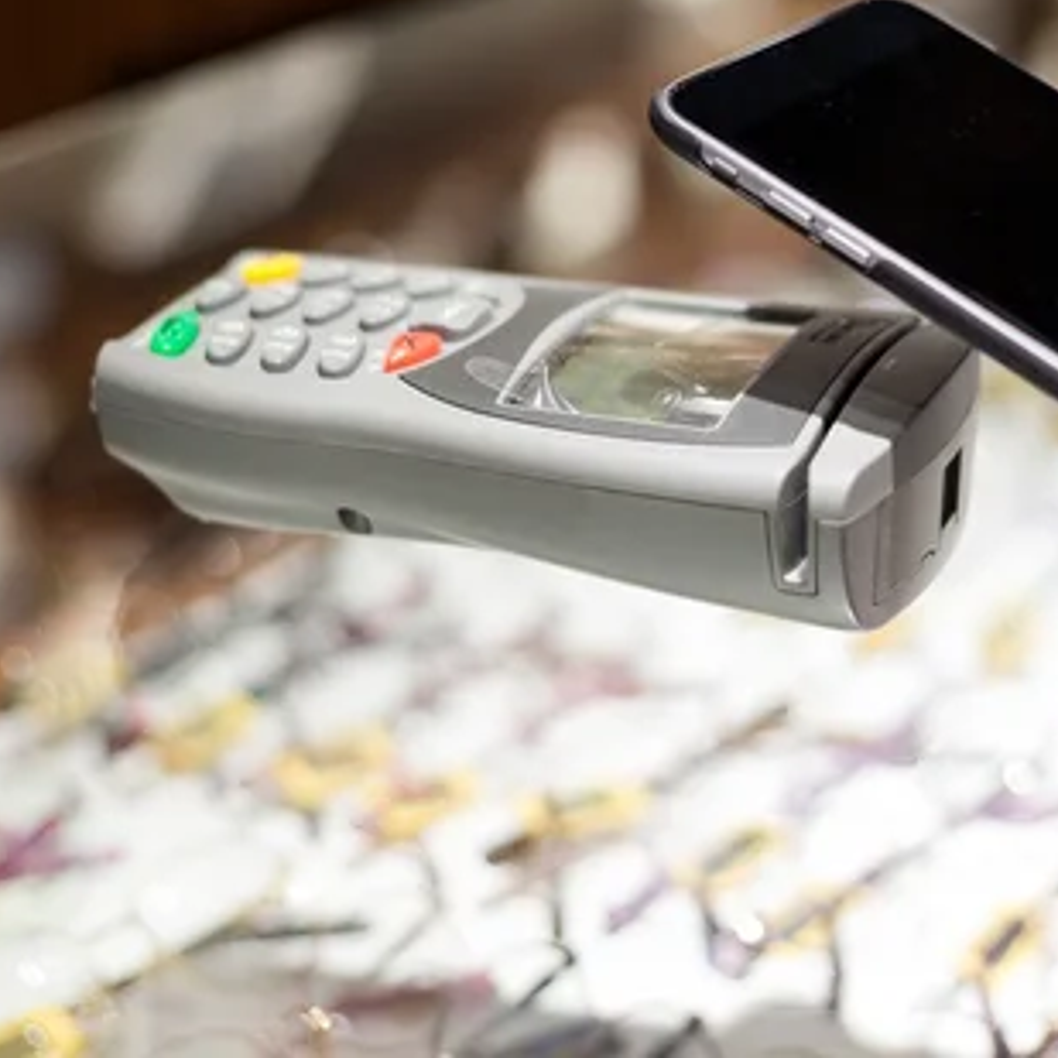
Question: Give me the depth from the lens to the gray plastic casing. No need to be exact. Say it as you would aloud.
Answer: fifty-four centimetres

